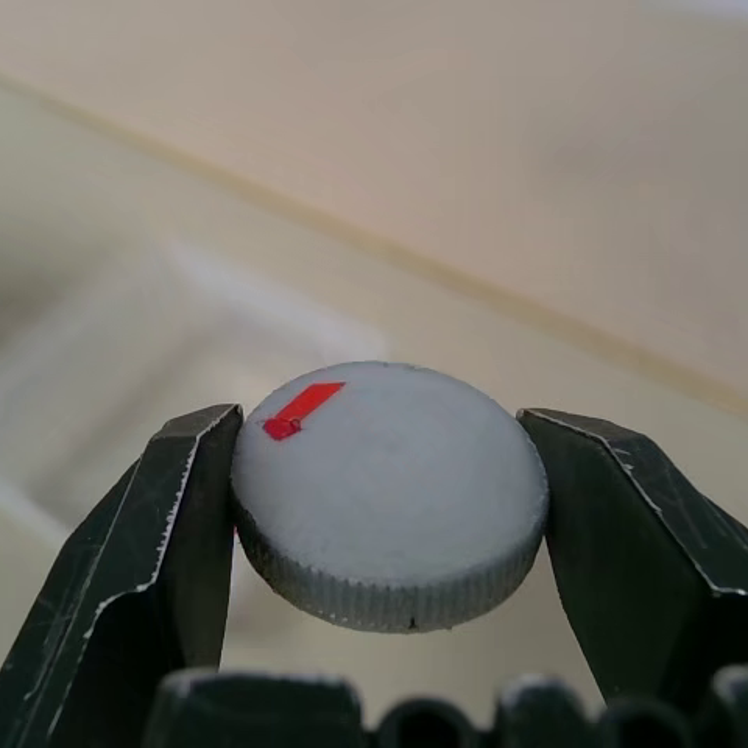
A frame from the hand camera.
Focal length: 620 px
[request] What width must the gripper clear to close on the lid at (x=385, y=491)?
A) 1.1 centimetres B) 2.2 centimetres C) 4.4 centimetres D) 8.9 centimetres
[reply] C)
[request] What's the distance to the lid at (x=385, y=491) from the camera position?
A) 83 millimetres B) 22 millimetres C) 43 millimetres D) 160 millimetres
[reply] A)
